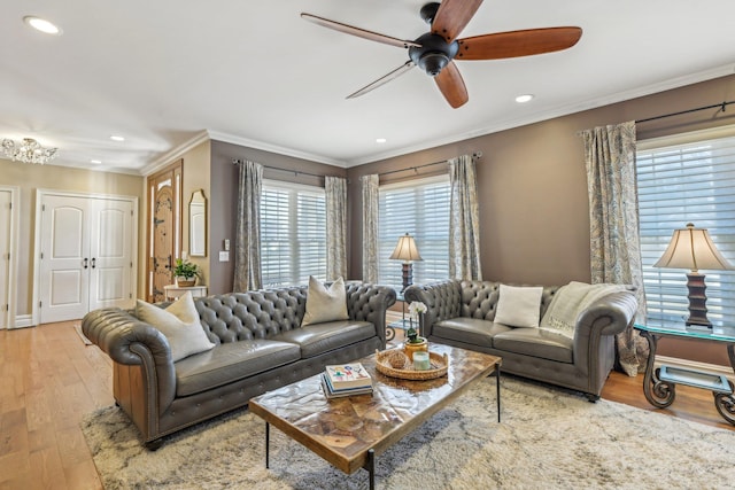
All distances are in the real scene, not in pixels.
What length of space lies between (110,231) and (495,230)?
6790mm

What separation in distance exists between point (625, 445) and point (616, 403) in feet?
2.15

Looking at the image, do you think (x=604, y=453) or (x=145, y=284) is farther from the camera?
(x=145, y=284)

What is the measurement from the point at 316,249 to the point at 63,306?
451cm

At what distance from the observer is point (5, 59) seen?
2654 mm

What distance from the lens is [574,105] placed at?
12.0 ft

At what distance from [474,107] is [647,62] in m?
1.48

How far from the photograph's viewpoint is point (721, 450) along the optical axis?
2055 mm

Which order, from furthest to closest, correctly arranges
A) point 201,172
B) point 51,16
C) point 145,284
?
point 145,284, point 201,172, point 51,16

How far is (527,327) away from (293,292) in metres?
2.43

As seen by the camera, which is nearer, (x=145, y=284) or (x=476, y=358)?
(x=476, y=358)

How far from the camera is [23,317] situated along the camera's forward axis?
5430 mm

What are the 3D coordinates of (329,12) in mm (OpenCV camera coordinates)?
(-253, -1535, 2201)

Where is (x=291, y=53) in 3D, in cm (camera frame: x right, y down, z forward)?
(-60, -151, 263)

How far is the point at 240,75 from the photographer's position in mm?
2955

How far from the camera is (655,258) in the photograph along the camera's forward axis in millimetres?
3314

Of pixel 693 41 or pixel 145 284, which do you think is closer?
pixel 693 41

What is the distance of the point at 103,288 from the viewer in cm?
623

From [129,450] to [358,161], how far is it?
4874mm

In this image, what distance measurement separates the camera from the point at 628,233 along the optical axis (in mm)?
3307

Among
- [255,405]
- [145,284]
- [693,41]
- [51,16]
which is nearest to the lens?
[255,405]

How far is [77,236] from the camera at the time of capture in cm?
595

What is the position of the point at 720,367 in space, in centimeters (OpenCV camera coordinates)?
(314, 109, 297)
